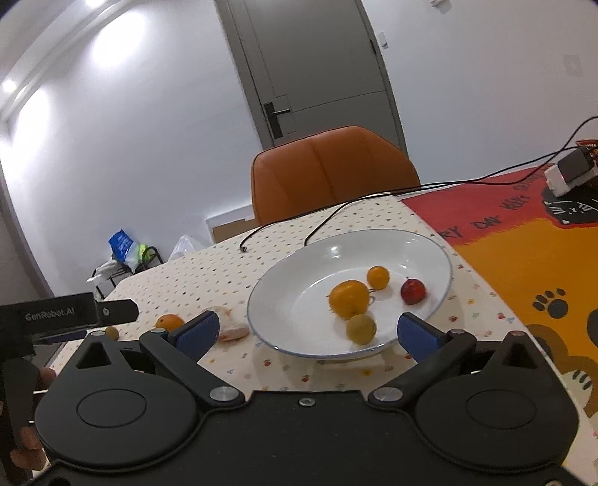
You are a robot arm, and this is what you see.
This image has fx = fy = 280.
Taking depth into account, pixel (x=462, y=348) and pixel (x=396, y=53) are 164 cm apart.
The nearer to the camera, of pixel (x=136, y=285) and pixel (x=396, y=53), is pixel (x=136, y=285).
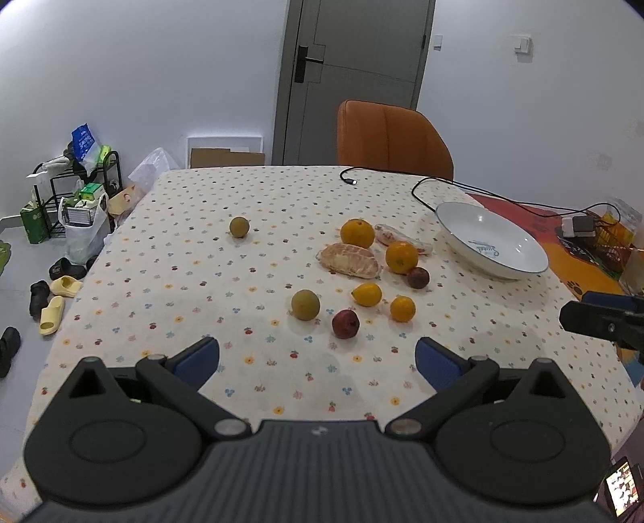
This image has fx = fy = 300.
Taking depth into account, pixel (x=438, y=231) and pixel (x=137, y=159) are 178 cm apart.
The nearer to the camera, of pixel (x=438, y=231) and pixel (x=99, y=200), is pixel (x=438, y=231).
